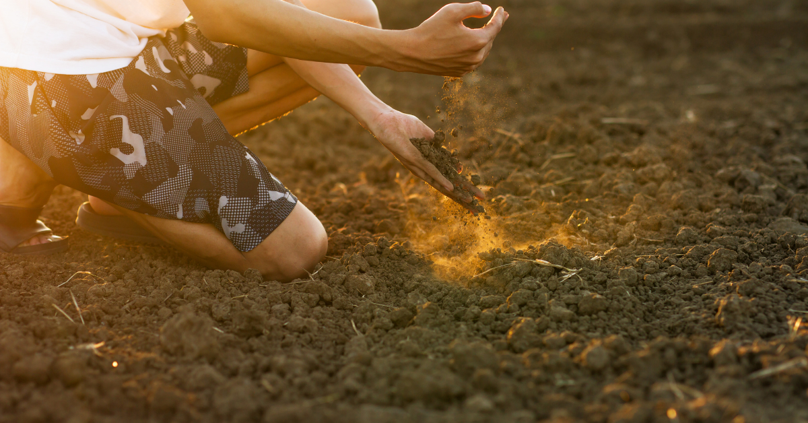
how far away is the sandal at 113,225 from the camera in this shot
Around 102.8 centimetres.
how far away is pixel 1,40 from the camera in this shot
Around 81.6 centimetres.
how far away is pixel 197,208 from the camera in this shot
Around 88.2 centimetres.
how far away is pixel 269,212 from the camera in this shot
Around 90.4 centimetres.
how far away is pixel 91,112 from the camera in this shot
Around 85.6 centimetres.
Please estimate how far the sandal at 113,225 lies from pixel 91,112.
The distance is about 22.8 centimetres.
